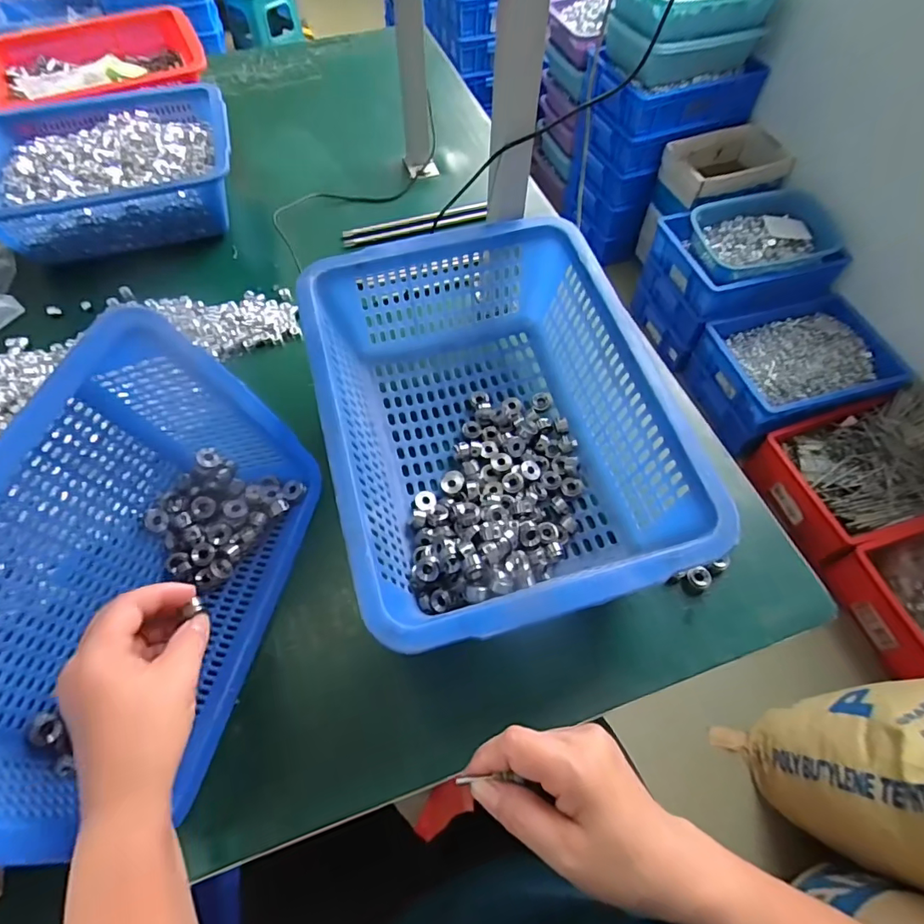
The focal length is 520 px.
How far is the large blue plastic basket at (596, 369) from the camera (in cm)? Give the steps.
Edges: (470, 225), (563, 615)
True size ≈ 35.6 cm
Size in the image = √((563 − 470)² + (615 − 225)²) = 401 px
Depth = focal length × true size ÷ size in the image = 520 × 35.6 ÷ 401 = 46.2 cm
